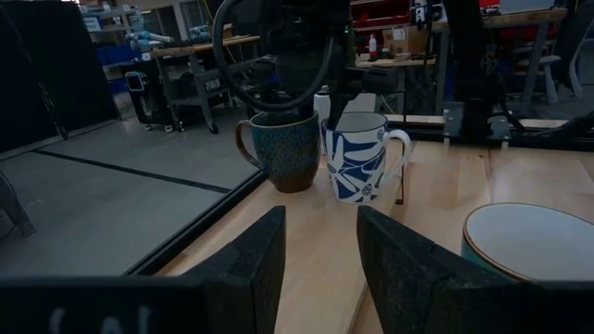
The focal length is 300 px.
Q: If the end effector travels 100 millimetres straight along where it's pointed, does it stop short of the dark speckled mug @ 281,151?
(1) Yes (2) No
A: 1
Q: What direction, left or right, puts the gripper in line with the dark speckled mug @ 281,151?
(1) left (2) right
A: 1
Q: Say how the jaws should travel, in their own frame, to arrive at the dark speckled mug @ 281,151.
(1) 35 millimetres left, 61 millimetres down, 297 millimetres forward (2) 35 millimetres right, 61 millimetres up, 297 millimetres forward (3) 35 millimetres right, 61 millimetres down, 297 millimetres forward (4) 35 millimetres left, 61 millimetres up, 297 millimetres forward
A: 1
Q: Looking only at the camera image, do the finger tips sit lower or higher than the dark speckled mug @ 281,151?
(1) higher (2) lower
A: 2
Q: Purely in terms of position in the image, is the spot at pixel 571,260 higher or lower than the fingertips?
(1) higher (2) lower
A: 2
